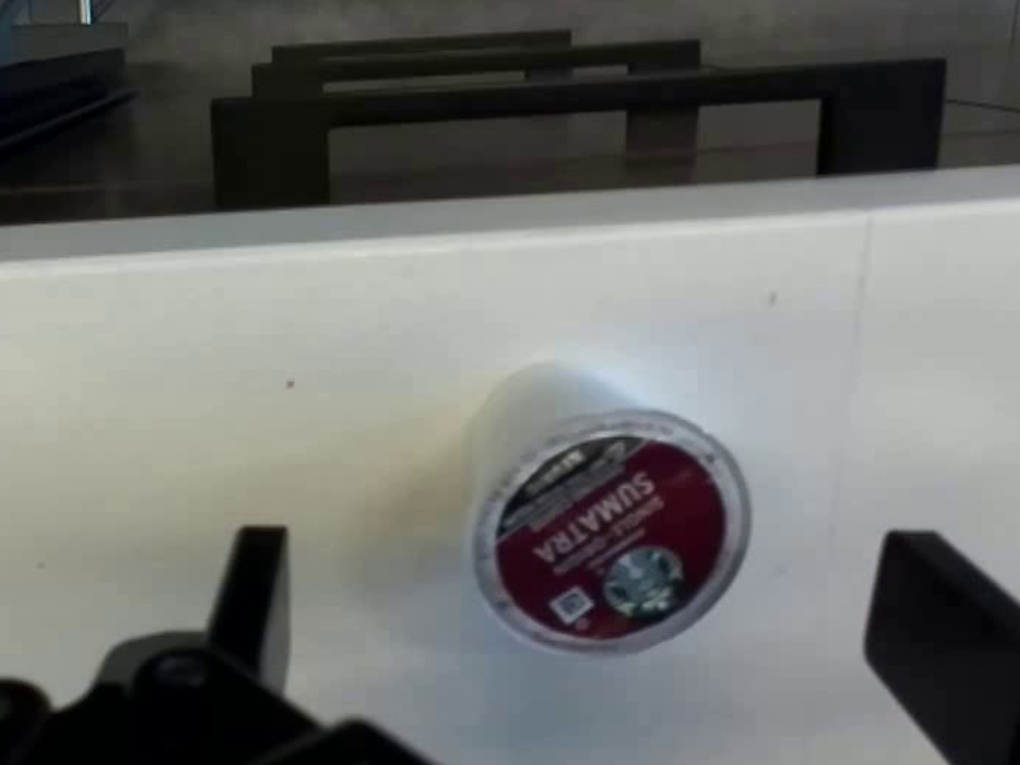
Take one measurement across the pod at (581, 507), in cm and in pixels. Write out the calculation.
Real span ≈ 4.8 cm
Edges: (473, 506), (750, 511)
Apparent span = √((750 - 473)² + (511 - 506)²) = 277 px
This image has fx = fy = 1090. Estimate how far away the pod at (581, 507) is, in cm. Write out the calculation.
Depth = focal length × real span / apparent span = 1090 × 4.8 / 277 = 18.9 cm
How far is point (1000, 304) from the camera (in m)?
0.22
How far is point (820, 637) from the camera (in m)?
0.26
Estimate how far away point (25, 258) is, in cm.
21.3
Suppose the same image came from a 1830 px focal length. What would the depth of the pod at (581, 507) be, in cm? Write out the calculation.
Depth = focal length × real span / apparent span = 1830 × 4.8 / 277 = 31.7 cm
